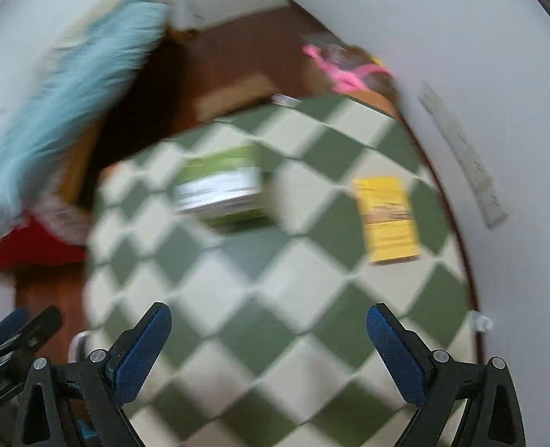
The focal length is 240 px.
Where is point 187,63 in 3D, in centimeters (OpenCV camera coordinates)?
(-63.0, -118.8, 138.6)

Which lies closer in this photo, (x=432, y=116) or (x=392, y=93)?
(x=432, y=116)

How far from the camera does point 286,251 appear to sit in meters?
0.278

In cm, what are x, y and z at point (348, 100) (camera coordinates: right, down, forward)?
(12.3, -20.6, 34.9)

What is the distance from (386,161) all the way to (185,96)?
50.97 inches

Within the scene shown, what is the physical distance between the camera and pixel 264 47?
4.146 feet

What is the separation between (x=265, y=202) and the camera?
1.010 ft

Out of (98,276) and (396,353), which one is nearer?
(396,353)

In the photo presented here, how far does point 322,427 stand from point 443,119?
74.6cm

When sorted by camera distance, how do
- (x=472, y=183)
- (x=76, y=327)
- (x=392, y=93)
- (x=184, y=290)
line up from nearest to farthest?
(x=184, y=290) → (x=472, y=183) → (x=392, y=93) → (x=76, y=327)

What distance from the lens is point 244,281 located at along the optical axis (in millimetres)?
275

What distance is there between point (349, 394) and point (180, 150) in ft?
1.432

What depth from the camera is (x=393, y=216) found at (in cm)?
25.3

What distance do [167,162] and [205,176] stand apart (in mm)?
162

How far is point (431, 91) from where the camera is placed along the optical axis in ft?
1.666

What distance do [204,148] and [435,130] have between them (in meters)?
0.659

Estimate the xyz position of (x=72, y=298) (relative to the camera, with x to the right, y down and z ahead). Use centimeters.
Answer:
(-105.3, 37.0, 85.9)

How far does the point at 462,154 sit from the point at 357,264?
0.517m

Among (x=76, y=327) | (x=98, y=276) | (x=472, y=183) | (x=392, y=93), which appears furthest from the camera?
(x=76, y=327)

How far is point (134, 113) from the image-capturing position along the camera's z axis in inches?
49.74

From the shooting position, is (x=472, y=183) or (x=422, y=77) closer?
(x=472, y=183)

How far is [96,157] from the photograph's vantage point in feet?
3.855

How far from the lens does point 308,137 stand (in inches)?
13.14
